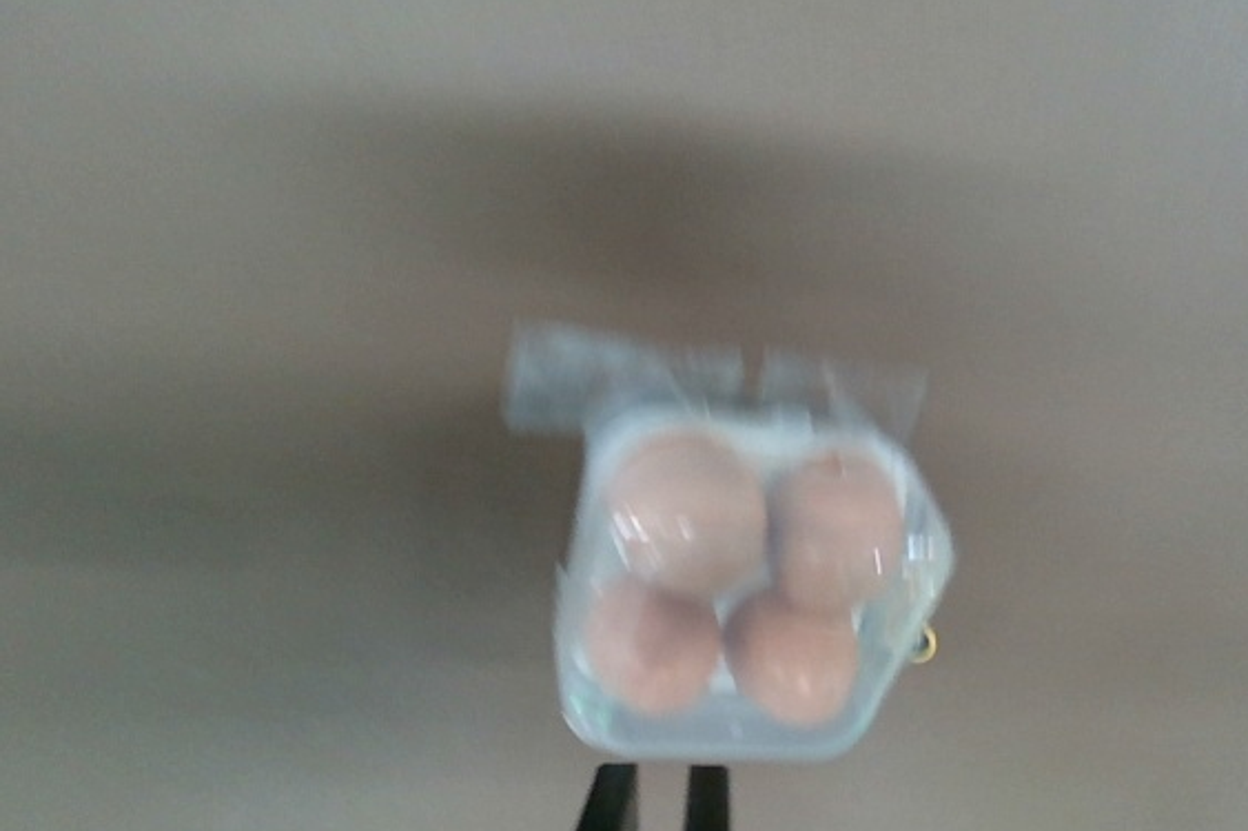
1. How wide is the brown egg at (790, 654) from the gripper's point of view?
around 1.6 inches
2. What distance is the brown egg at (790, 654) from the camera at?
around 9.7 inches
